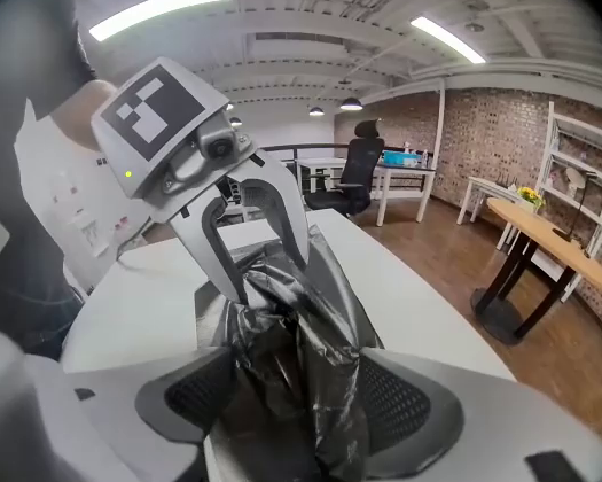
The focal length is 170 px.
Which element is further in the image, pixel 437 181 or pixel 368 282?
pixel 437 181

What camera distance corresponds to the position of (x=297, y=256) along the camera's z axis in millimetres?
155

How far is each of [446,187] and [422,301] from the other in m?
4.029

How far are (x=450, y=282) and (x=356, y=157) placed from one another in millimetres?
1427

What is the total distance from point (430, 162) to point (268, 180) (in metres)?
4.354

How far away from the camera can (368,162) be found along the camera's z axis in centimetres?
143.1

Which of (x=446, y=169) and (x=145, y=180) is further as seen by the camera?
(x=446, y=169)

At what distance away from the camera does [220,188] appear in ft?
0.475

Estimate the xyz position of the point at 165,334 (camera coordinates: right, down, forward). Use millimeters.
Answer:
(-168, 112, 160)

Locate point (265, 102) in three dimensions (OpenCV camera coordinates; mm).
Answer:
(-1091, -4477, 4799)

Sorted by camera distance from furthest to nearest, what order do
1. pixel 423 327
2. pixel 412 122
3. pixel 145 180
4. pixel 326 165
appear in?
pixel 412 122
pixel 326 165
pixel 423 327
pixel 145 180

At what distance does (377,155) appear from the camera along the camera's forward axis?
53.23 inches

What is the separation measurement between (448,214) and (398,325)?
3.524m

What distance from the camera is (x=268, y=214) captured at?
18.8cm

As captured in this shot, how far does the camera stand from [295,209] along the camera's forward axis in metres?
0.151

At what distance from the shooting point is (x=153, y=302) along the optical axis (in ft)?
0.677

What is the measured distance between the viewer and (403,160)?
6.524 ft

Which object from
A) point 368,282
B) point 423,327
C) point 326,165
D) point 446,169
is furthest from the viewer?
point 446,169

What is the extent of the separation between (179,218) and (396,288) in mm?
261

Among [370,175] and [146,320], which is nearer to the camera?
[146,320]

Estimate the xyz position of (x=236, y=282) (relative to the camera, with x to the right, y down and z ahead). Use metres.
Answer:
(-0.055, 0.035, 0.140)

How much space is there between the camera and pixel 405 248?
67.29 inches

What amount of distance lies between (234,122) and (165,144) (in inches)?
248.55
